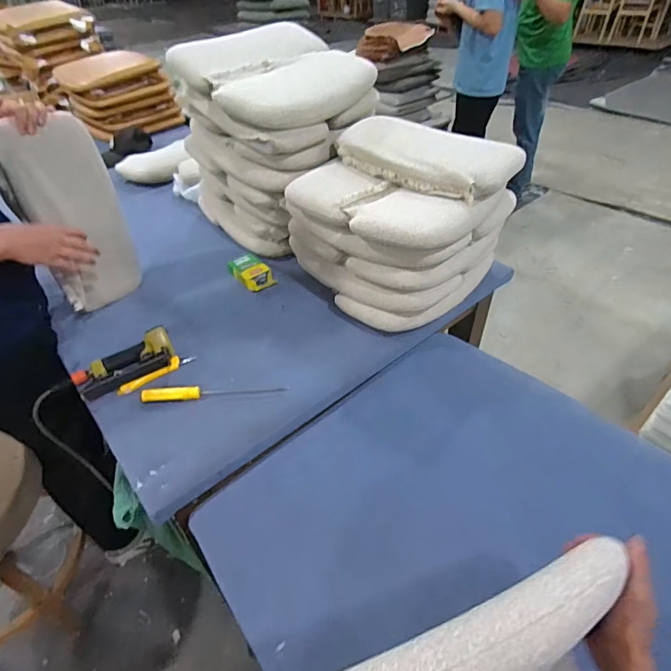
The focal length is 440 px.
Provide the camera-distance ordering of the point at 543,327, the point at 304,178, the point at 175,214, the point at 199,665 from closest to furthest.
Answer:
the point at 304,178 → the point at 199,665 → the point at 175,214 → the point at 543,327

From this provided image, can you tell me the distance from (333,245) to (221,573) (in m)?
0.70

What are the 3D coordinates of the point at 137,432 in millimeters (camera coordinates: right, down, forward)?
(-381, 187, 847)

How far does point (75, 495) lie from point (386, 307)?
1.03 metres

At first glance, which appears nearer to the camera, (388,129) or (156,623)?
(388,129)

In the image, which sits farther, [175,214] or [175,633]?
[175,214]

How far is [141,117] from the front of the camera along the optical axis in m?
2.15

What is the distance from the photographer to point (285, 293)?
1.17m

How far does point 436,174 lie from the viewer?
3.187 feet

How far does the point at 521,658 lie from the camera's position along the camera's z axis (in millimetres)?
337

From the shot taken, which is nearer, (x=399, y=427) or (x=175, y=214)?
(x=399, y=427)

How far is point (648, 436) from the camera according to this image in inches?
49.51

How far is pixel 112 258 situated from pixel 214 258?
282 mm

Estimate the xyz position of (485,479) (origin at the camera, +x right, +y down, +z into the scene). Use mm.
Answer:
(290, 280, 850)

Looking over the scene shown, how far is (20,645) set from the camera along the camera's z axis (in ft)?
4.12

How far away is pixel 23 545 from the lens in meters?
1.50

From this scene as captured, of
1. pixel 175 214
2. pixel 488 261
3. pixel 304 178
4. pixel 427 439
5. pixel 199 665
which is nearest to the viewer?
pixel 427 439

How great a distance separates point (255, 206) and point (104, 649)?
4.414 feet

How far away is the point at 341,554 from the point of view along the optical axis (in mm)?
756

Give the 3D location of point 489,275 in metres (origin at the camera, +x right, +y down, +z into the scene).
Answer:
(0.412, -0.159, 1.173)

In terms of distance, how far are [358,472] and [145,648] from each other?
0.98 m

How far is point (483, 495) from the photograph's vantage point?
836 mm

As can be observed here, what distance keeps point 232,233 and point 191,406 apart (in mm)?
660
